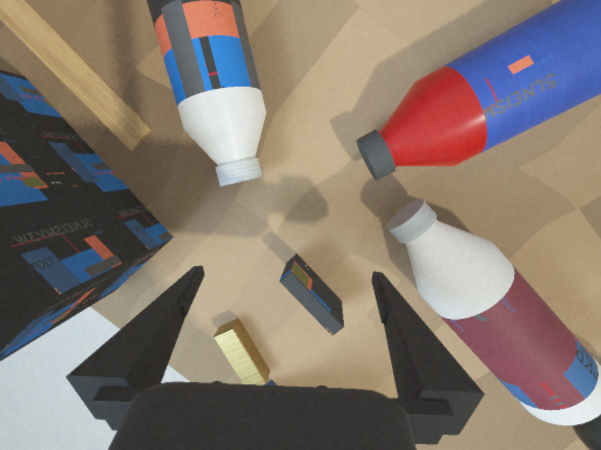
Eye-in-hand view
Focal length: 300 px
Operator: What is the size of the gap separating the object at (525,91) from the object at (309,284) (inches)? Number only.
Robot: 3
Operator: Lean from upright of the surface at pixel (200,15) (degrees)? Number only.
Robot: 71
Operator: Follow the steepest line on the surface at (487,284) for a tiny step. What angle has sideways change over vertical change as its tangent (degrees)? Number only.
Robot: 77
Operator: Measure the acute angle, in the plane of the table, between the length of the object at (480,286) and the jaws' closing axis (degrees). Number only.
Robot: 45
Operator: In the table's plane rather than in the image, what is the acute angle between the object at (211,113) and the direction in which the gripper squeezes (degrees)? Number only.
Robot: 76
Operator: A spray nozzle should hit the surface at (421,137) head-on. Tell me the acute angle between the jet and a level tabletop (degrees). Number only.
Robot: 61
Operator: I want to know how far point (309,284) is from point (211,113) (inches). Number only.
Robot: 5
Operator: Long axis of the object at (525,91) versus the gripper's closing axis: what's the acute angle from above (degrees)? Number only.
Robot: 30
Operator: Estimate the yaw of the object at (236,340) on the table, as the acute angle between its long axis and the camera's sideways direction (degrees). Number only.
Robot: 62
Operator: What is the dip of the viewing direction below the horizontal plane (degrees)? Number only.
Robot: 77
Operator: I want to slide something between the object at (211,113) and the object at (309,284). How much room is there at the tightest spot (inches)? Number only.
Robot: 3
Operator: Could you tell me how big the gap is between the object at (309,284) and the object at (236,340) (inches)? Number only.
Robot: 3
